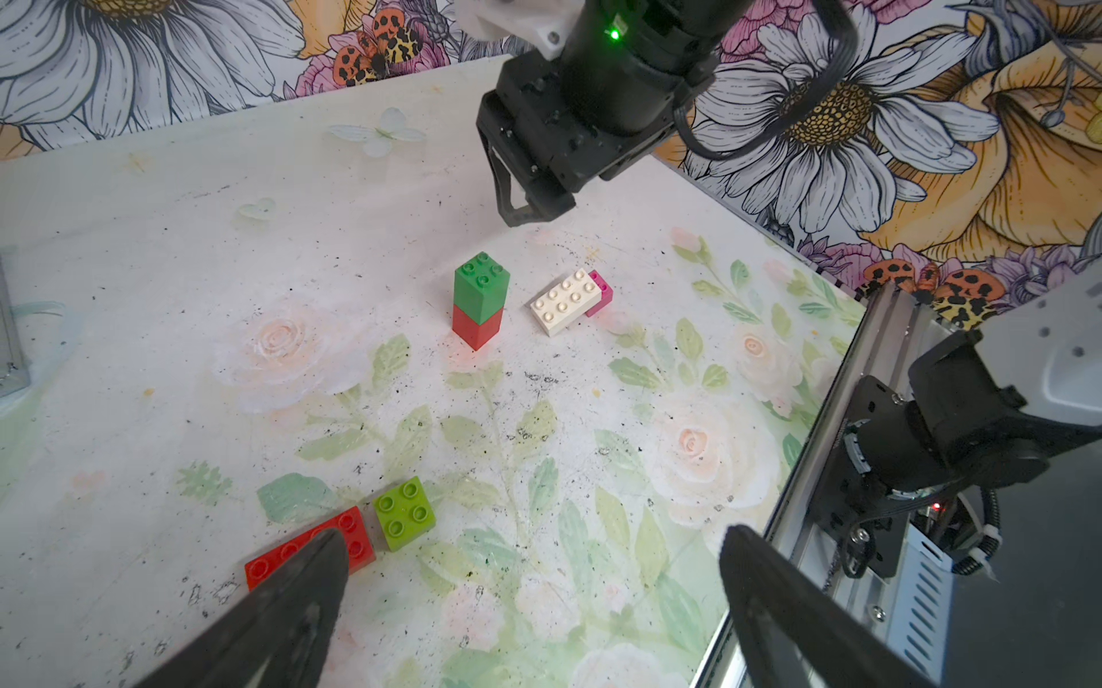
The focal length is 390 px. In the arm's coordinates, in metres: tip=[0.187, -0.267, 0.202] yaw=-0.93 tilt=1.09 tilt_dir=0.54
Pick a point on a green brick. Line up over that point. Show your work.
Green brick: pixel (403, 509)
Going straight down, the gripper lands at: (482, 595)
Offset right in the image ≈ -0.056 m
Offset up in the image ≈ 0.043 m
Image right, in the arm's axes = (cos(yaw), sin(yaw)) = (cos(-0.93), sin(-0.93)) = (0.598, -0.802)
Image up, in the arm's axes = (-sin(yaw), cos(yaw)) = (0.802, 0.598)
Move = offset right · image right + offset up · image up = -0.056 · (0.598, -0.802) + 0.043 · (0.802, 0.598) = (0.001, 0.071) m
Target = tip + move = (0.187, -0.267) + (0.001, 0.071) = (0.188, -0.196) m
Length of the move = √(0.001² + 0.071²) = 0.071 m
Already lined up (within 0.02 m)? 0.071 ≥ 0.02, so no
